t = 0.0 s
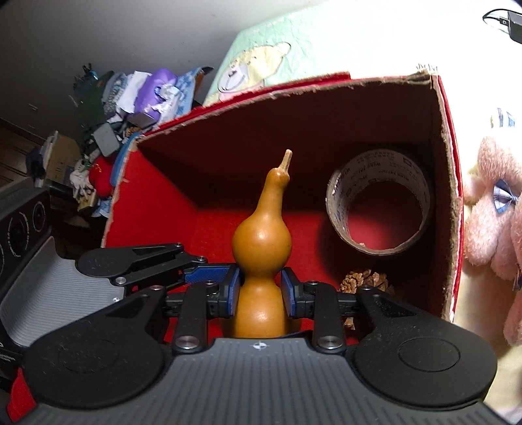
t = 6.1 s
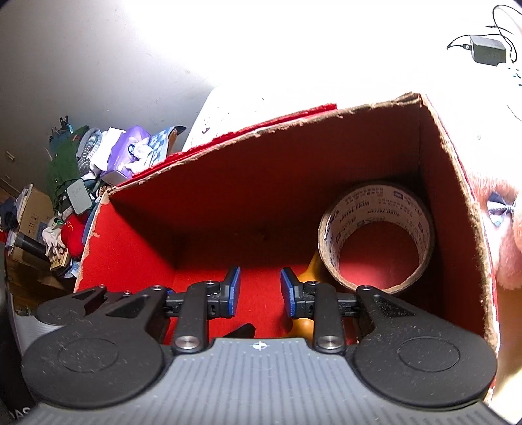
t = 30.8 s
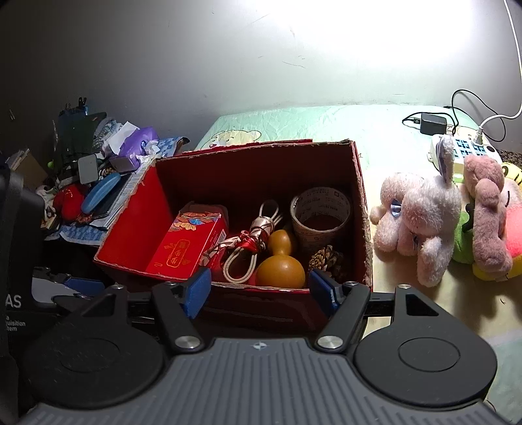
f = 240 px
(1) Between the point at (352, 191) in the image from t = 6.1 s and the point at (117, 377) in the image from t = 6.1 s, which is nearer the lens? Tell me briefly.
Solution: The point at (117, 377) in the image from t = 6.1 s is nearer.
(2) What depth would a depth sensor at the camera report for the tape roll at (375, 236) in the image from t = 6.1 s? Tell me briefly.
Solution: I'd say 0.207 m.
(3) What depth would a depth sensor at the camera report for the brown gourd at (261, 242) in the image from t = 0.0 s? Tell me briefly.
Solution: I'd estimate 0.129 m.
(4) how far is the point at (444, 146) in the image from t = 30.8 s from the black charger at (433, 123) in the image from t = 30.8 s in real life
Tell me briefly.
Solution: Roughly 0.339 m.
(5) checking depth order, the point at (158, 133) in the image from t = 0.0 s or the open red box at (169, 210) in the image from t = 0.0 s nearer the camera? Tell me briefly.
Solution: The point at (158, 133) in the image from t = 0.0 s is closest.
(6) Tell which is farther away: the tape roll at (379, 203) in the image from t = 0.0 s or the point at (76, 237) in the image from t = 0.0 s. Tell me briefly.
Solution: The point at (76, 237) in the image from t = 0.0 s sits farther back.
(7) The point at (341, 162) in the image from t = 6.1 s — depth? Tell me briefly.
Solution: Depth: 0.157 m.
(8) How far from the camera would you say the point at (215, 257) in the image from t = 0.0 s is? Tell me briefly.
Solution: The camera is 0.304 m from the point at (215, 257) in the image from t = 0.0 s.
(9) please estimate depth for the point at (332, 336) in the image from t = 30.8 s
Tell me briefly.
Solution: The depth is 0.060 m.
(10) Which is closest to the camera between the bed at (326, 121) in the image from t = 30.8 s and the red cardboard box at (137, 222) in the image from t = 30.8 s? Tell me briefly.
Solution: The red cardboard box.
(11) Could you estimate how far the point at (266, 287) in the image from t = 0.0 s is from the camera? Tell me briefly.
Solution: 0.126 m from the camera.
